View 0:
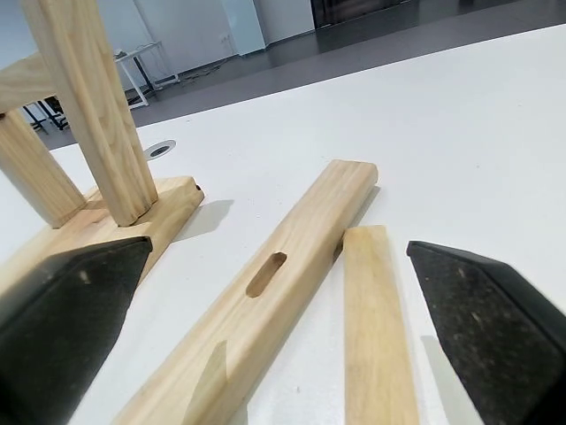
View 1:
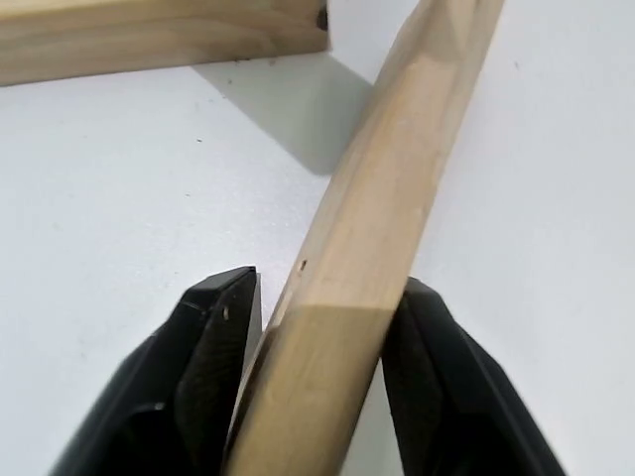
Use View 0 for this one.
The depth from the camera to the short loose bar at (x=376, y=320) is 4.8 in.
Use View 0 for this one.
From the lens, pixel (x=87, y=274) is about 2.7 in away.
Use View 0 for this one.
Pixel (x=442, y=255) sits 3.1 in from the camera.
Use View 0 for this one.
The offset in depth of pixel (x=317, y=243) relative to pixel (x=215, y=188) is -4.7 in.
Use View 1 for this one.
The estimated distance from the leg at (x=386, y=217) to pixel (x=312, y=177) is 2.0 in.
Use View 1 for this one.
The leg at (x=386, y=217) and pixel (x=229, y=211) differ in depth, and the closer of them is the leg at (x=386, y=217).
